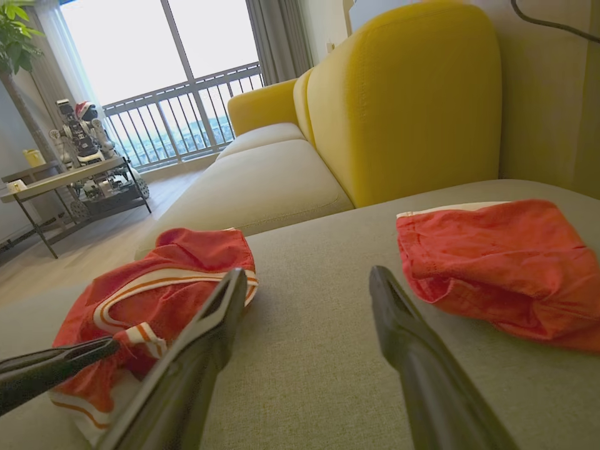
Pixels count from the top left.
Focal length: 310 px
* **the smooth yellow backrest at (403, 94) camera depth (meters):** 0.612
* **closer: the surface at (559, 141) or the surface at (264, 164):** surface at (559, 141)
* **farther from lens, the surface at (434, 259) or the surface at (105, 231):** surface at (105, 231)
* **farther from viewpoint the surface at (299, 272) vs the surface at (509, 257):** surface at (299, 272)
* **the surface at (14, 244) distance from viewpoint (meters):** 2.626
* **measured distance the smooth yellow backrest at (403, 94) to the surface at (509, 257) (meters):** 0.477
